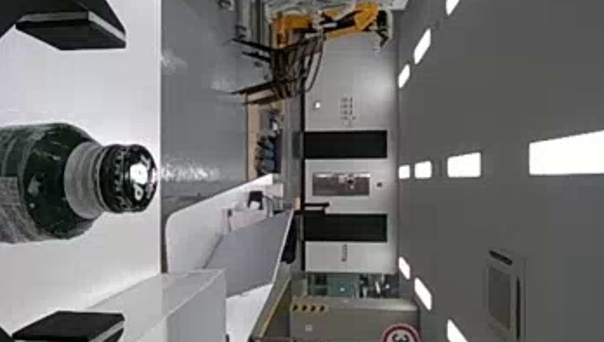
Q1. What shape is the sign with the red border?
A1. The sign with the red border is round.

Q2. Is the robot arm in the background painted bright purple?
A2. No, the robot arm in the background is yellow-orange.

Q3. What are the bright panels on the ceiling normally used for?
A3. They are normally used to light the room.

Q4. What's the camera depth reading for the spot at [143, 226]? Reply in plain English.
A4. It's about 0.448m away.

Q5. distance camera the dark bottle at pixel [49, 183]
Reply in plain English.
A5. Looks like 0.182m.

